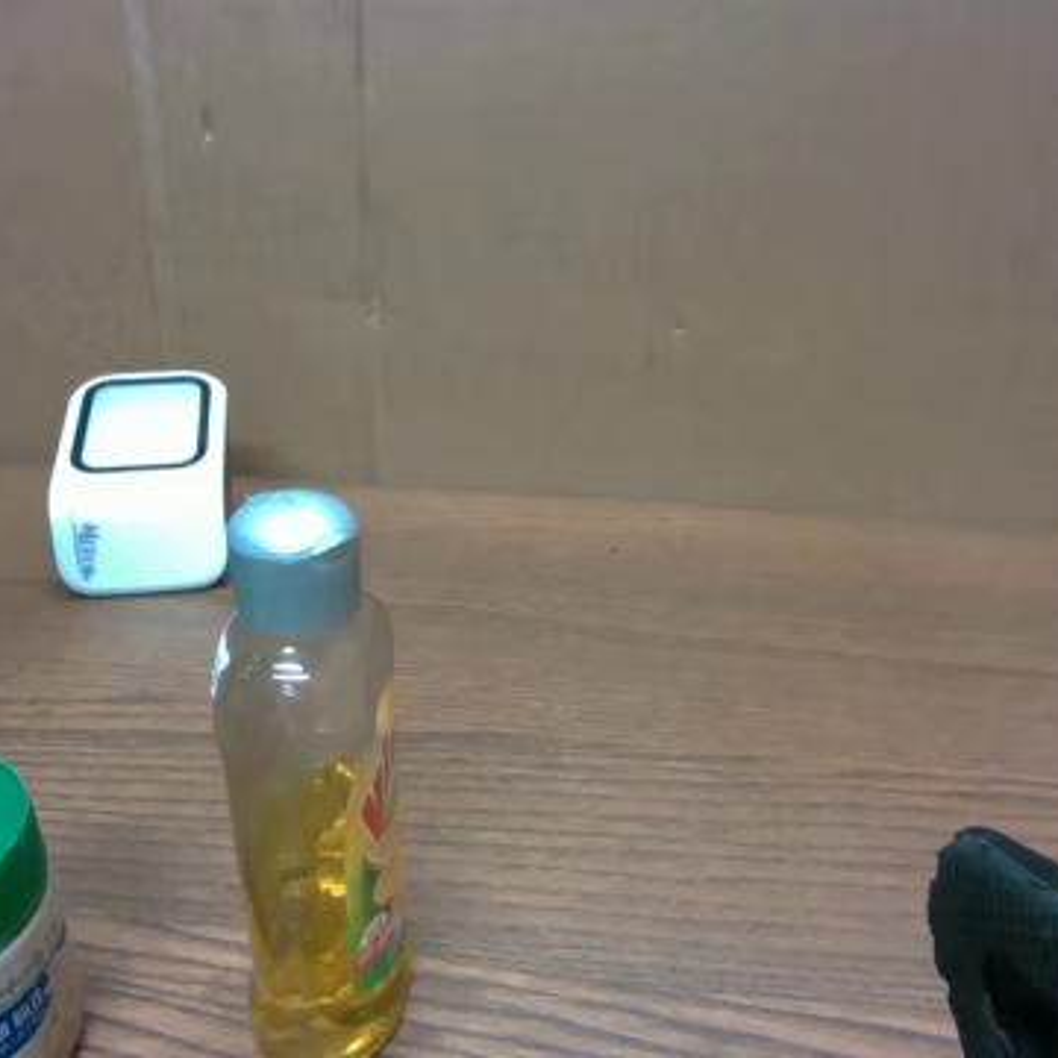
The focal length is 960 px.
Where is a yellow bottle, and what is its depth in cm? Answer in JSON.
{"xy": [307, 650], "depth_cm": 22.5}
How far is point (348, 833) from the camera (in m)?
0.24
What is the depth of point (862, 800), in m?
0.37
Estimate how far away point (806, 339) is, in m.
0.57
